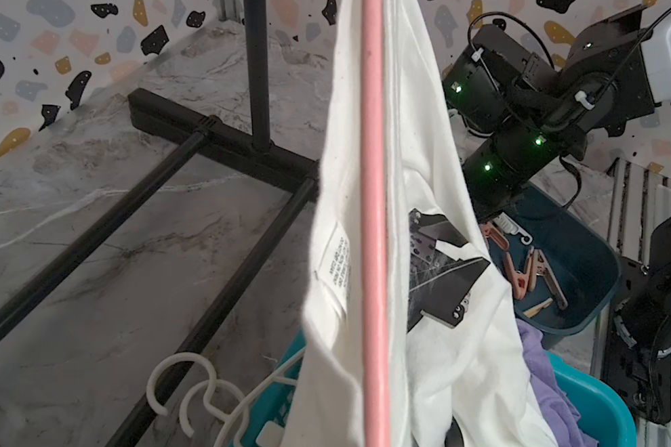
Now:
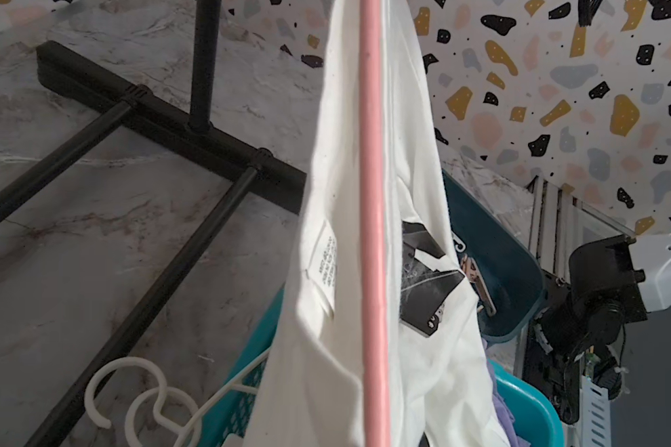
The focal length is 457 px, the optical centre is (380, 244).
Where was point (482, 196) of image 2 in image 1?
[552, 185]
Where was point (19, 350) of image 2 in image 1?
[115, 354]
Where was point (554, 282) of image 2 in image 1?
[638, 270]
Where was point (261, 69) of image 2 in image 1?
[322, 87]
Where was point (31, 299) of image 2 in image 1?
[124, 310]
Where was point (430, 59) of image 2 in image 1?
[482, 52]
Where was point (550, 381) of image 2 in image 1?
[634, 377]
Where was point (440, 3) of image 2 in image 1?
out of view
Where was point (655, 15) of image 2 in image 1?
out of view
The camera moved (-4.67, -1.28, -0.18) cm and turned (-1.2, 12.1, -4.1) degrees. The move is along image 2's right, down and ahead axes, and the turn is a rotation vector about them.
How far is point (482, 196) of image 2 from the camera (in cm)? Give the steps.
Match in image 1: (552, 185)
Lens distortion: small
Without the rotation = (552, 185) rotated by (1.2, -12.1, 4.1) degrees = (453, 187)
Parallax in x = 453 - 482 = -29 px
Pixels from centre = 453 - 380 = 73 px
Depth = (focal length · move right - pixels from centre · move ahead) / parallax = (457 · (-4.67) - 73 · (-0.18)) / (-29) = (-2134.19 - (-13.14)) / (-29) = -2121.05 / (-29) = 73.1 cm
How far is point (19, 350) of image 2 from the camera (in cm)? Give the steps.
Match in image 1: (115, 354)
Lens distortion: small, but non-square pixels can throw off triangulation
Depth ≈ 36.8 cm
